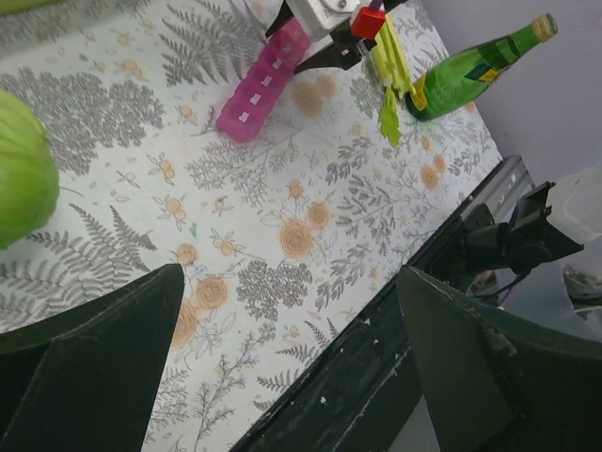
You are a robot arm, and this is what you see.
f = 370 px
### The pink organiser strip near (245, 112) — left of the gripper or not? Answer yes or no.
Yes.

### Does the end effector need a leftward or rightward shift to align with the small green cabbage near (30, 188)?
Left.

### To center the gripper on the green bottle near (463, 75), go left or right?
Right.

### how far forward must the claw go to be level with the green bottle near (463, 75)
375 mm.

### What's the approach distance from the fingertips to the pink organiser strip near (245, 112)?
234 mm.

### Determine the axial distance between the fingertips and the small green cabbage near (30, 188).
61 mm.

